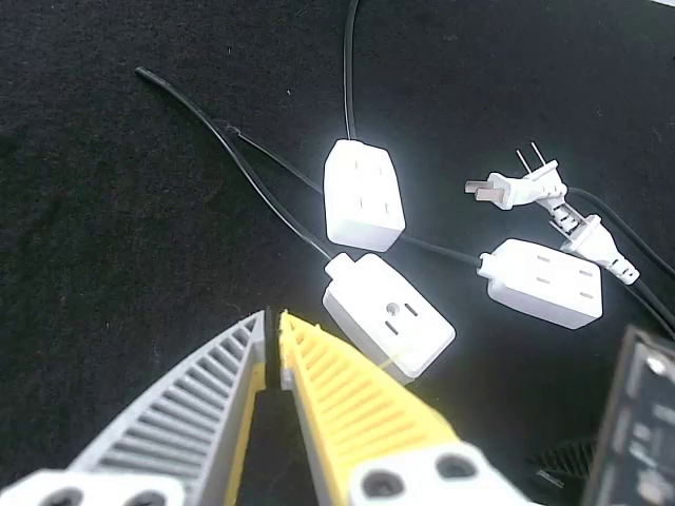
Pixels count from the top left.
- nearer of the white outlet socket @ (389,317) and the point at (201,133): the white outlet socket @ (389,317)
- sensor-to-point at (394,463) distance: 0.07m
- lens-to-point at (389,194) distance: 0.20m
